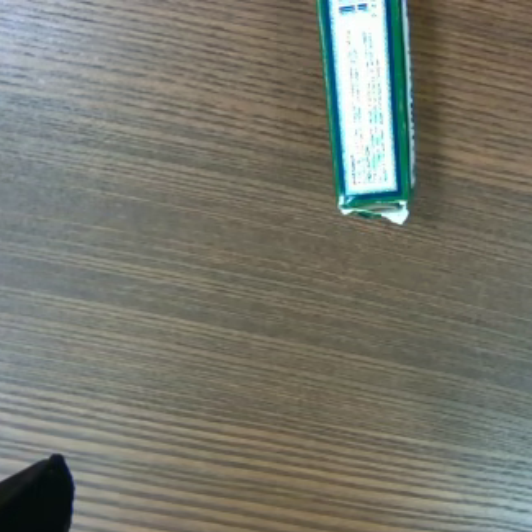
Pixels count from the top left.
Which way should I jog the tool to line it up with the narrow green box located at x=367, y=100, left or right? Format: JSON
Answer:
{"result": "right"}
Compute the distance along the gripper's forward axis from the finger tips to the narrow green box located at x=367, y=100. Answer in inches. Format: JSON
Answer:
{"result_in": 4.4}
